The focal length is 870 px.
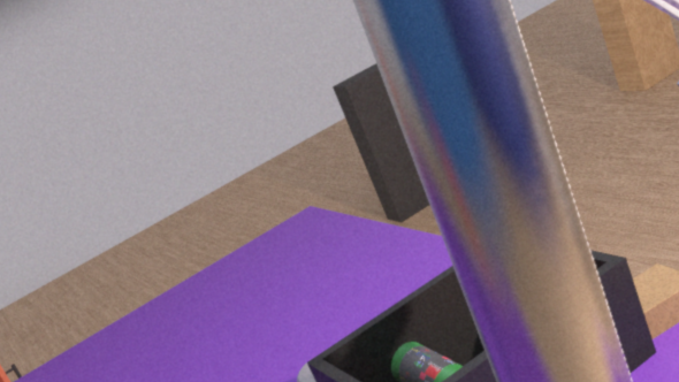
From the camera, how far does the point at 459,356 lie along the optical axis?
41.35 inches

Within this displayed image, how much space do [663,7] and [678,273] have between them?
1.258 ft

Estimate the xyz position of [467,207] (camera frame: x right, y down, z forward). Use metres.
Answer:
(0.070, 0.009, 0.476)

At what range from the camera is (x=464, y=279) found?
1.664 feet

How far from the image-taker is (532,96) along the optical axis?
1.538 ft

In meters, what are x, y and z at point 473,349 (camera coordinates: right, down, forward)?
(0.163, 0.192, 1.059)

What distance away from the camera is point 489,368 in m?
0.835

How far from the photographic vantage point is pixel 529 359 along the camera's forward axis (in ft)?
1.646

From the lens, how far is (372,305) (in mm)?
1318

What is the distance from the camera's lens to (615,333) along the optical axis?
1.696 feet

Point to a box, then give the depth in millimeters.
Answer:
[668,297], 962 millimeters

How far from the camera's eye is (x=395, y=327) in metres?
1.003
